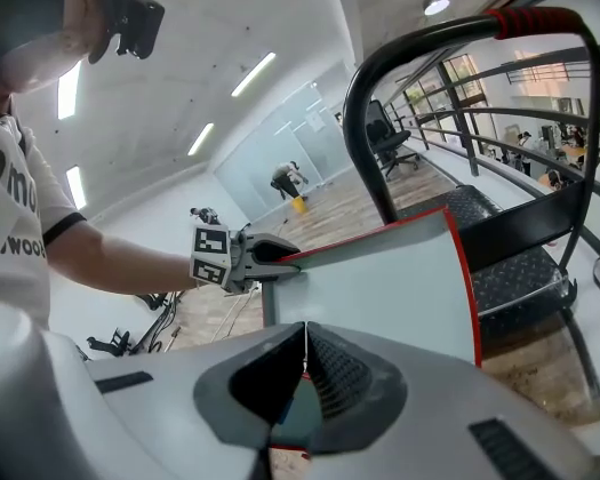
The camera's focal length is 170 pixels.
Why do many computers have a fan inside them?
A fan moves air through the computer to keep its parts from overheating.
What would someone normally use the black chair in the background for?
Sitting on
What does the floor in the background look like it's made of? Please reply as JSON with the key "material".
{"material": "wood"}
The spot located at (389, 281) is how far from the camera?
Around 0.21 meters.
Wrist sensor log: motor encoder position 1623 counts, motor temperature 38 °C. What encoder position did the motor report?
1623 counts
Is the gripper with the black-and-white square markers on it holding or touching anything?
Yes, it is gripping the edge of a pale panel with a red border.
